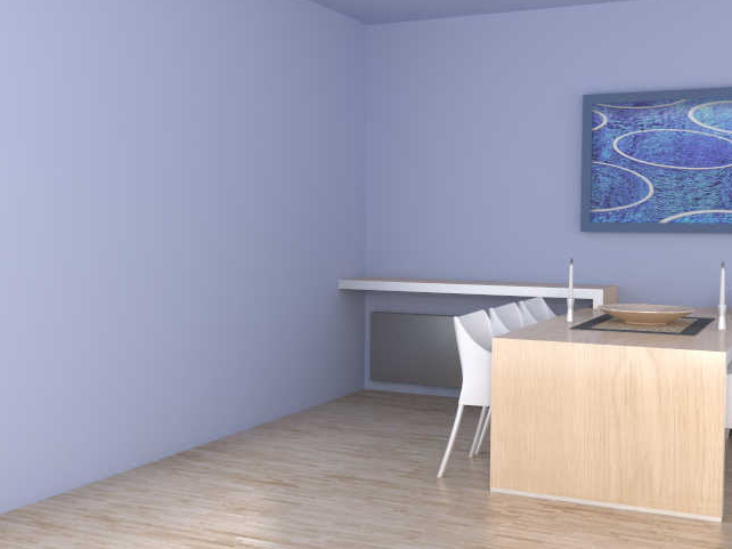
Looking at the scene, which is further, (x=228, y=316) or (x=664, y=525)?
(x=228, y=316)

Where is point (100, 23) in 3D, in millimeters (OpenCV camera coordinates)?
(-1254, -1188, 4709)

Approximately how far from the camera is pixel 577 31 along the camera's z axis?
22.4 feet

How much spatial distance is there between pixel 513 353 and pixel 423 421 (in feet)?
5.95

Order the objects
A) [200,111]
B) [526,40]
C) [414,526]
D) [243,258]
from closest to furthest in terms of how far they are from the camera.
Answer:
1. [414,526]
2. [200,111]
3. [243,258]
4. [526,40]

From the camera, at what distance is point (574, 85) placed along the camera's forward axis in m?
6.86

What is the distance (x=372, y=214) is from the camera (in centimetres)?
751

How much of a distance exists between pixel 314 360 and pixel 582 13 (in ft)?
9.59

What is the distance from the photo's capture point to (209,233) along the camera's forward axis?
561 centimetres

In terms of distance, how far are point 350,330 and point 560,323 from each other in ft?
7.30

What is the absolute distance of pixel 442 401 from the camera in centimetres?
714

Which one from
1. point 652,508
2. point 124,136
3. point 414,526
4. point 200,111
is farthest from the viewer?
point 200,111

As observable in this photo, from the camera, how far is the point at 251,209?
6.02m

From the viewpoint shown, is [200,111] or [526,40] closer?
[200,111]

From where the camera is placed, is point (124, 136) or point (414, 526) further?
point (124, 136)

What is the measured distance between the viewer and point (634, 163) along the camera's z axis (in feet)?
21.9

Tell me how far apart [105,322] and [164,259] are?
1.86 feet

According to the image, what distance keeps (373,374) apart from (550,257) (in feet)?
5.10

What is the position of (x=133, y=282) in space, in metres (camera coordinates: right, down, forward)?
(-1.16, 0.04, 5.00)

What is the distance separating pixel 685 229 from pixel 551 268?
91 cm

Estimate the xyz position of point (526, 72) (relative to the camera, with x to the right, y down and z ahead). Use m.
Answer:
(1.09, -1.38, 6.99)

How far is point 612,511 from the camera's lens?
4476 millimetres

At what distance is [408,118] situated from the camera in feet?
24.1
